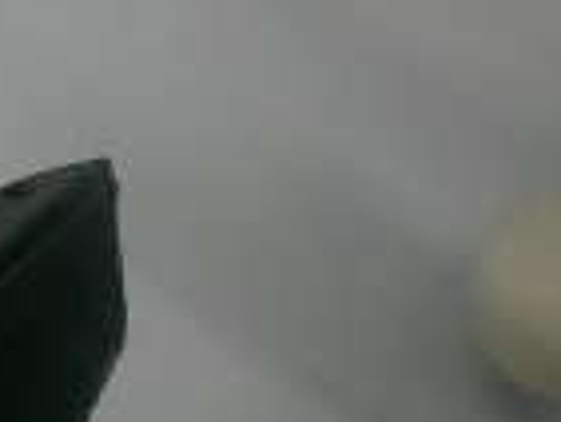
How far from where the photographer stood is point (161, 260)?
0.190 m

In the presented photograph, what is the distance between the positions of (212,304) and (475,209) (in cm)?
5.8

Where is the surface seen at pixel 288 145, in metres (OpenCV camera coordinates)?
(0.002, -0.015, 0.191)

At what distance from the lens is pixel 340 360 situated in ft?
0.580

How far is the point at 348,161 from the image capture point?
0.188 m

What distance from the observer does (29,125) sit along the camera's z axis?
8.03 inches

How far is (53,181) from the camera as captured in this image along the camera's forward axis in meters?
0.087

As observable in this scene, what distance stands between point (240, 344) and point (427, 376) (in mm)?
39

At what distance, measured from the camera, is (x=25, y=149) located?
202 millimetres

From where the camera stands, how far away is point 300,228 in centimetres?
18.6

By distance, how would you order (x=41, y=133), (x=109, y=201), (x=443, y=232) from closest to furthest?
(x=109, y=201)
(x=443, y=232)
(x=41, y=133)

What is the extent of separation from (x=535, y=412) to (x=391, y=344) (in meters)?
0.031

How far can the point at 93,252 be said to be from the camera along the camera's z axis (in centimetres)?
8.6

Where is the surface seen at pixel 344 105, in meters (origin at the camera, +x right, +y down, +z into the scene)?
(0.015, -0.024, 0.192)

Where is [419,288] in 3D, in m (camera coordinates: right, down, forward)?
(0.029, 0.016, 0.177)

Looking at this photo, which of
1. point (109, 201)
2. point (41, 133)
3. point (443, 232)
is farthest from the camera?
point (41, 133)

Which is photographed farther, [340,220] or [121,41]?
[121,41]

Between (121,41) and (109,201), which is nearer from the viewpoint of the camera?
(109,201)

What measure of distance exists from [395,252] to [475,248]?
0.055ft

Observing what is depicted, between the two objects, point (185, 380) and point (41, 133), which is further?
point (41, 133)

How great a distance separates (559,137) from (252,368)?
8.1 centimetres

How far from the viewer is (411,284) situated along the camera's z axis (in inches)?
7.01

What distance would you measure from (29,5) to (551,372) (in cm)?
14.7
